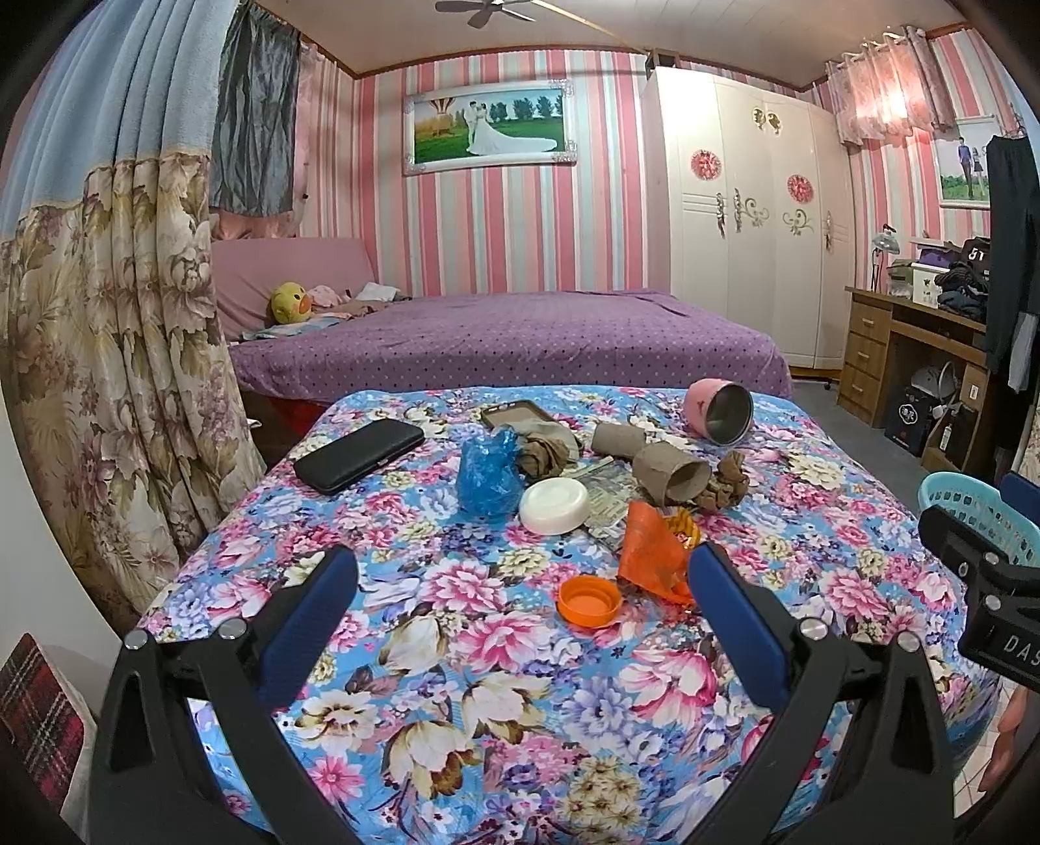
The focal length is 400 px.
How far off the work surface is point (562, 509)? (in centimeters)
1.8
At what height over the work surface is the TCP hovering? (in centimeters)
12.2
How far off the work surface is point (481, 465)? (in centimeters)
5.3
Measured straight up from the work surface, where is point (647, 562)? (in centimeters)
2.1
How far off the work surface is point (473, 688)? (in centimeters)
0.0
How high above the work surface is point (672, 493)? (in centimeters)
2.9
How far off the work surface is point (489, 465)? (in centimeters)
5.0
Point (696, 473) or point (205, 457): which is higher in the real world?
point (696, 473)
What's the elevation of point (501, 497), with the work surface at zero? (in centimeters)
3.1
